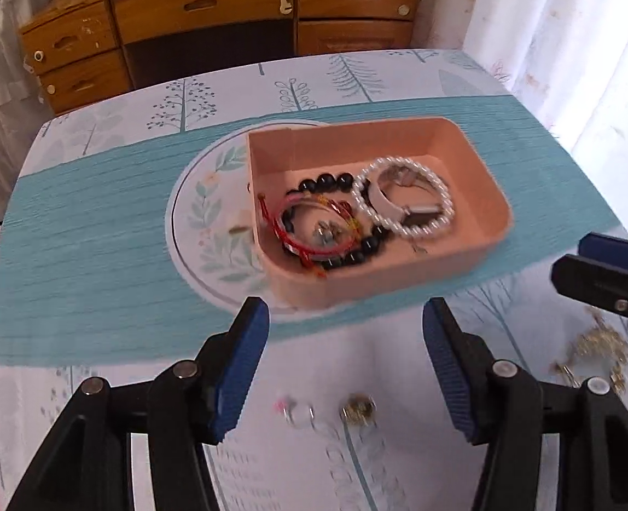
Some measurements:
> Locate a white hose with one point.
I can't answer that: there isn't a white hose in the photo.
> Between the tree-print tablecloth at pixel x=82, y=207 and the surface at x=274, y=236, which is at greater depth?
The tree-print tablecloth at pixel x=82, y=207 is deeper.
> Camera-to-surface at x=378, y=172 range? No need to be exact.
It's 0.25 m away.
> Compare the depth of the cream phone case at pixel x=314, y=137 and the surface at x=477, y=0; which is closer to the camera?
I don't see a cream phone case.
